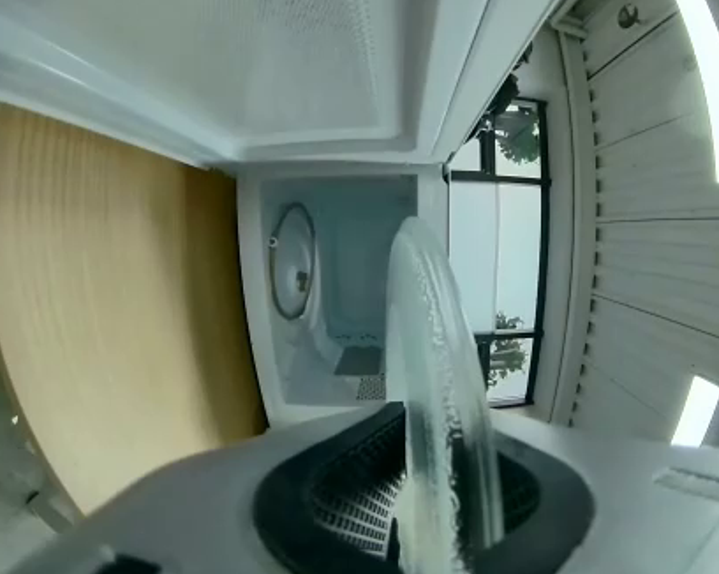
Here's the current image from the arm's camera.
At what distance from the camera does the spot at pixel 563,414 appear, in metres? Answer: 2.283m
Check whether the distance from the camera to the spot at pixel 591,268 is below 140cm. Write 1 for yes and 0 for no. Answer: 0
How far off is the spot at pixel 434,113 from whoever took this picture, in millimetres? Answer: 135mm
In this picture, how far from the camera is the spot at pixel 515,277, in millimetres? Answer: 2544mm
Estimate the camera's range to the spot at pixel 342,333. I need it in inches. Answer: 20.8in
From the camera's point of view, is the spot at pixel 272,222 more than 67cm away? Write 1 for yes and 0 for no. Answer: 0
